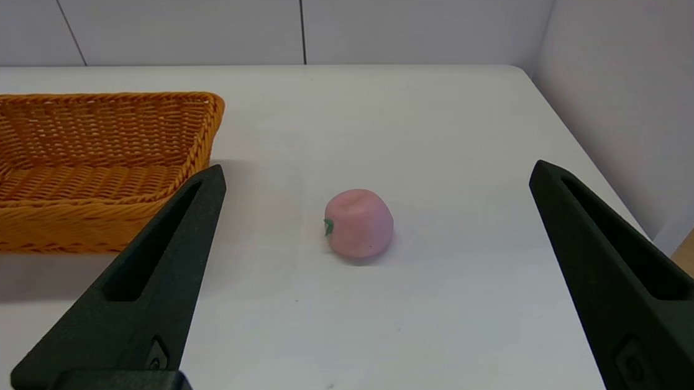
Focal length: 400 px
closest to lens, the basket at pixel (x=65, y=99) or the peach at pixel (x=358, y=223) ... The peach
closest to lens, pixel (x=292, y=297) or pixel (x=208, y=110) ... Pixel (x=292, y=297)
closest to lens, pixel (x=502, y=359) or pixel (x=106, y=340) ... Pixel (x=106, y=340)
